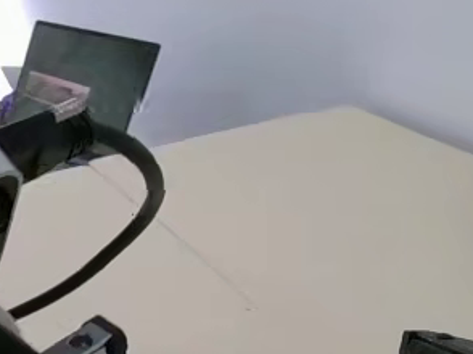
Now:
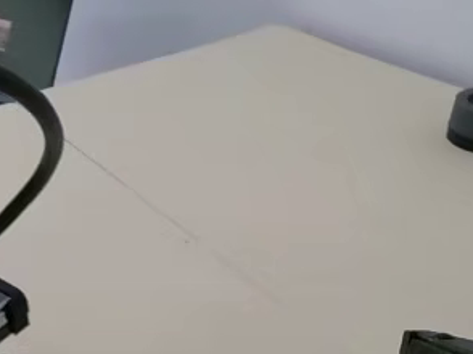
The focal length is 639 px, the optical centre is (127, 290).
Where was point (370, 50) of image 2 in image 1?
[437, 134]
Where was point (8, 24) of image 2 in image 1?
[87, 90]
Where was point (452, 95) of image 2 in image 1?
out of view
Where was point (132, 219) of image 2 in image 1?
[198, 280]
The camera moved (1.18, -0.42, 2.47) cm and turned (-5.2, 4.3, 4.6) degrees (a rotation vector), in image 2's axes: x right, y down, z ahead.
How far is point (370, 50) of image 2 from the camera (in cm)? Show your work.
In image 1: (437, 134)
Lens distortion: small
Corrected for the turn = (437, 134) rotated by (5.2, -4.3, -4.6) degrees = (372, 55)
Disparity in y = 55 − 50 = 5 px, too small to triangulate
Depth ≈ 72.1 cm
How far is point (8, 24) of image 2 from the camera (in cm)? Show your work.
In image 1: (87, 90)
Lens distortion: small
Corrected for the turn = (87, 90) rotated by (5.2, -4.3, -4.6) degrees = (17, 28)
Disparity in x = 17 − 8 = 9 px, too small to triangulate
Depth ≈ 96.1 cm
